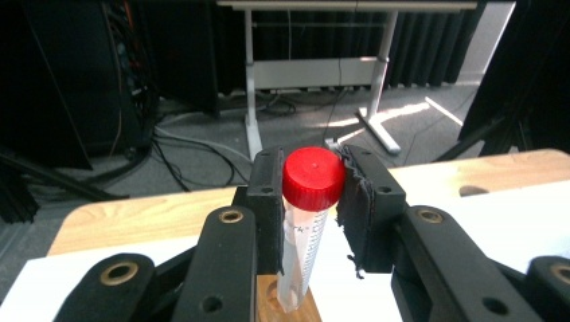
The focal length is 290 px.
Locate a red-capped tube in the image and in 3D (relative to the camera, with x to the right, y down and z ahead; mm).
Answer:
(305, 228), at (7, 22, 95)

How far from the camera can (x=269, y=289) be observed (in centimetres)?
18.3

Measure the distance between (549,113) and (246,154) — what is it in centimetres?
132.8

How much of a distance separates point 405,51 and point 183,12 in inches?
61.55

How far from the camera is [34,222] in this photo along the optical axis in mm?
1118

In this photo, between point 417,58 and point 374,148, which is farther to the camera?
point 417,58

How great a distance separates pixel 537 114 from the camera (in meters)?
1.225

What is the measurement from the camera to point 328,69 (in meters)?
1.627

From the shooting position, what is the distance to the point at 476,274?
0.171 feet

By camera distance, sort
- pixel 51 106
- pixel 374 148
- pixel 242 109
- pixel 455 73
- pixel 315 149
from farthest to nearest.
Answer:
pixel 455 73
pixel 242 109
pixel 374 148
pixel 51 106
pixel 315 149

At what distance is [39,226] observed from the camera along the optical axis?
3.626 ft

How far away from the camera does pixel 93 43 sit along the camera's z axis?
104.6 centimetres

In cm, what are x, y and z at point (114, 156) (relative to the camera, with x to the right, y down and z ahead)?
(-84.3, -2.7, 143.9)

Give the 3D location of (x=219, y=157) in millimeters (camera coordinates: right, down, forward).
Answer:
(-337, -22, 1509)

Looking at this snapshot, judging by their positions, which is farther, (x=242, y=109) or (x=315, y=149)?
(x=242, y=109)

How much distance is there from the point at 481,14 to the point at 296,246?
105.02 inches

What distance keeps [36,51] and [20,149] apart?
424 millimetres

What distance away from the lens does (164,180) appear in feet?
4.425
